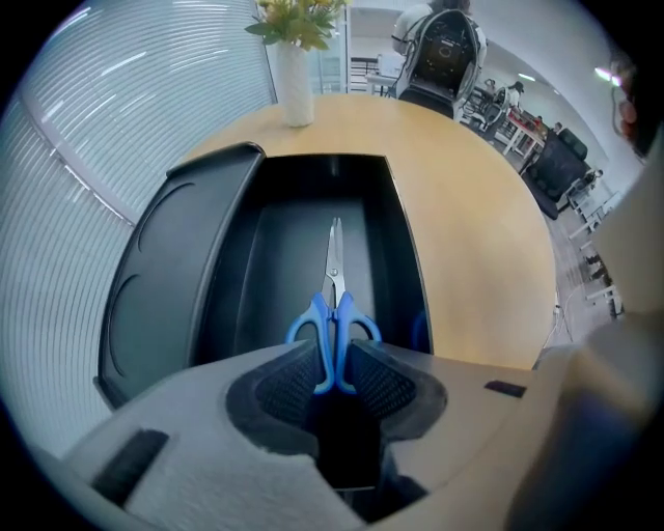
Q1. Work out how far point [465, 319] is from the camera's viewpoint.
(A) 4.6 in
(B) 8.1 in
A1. A

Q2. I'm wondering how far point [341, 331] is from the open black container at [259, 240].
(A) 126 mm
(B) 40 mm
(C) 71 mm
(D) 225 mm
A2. A

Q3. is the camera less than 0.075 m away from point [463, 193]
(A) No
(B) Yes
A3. A

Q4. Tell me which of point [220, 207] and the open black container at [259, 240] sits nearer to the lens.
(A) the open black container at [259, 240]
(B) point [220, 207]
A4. B

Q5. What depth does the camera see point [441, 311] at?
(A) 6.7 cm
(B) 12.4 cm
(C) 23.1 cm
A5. B

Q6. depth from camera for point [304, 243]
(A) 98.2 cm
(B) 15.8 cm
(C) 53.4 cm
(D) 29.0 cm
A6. B

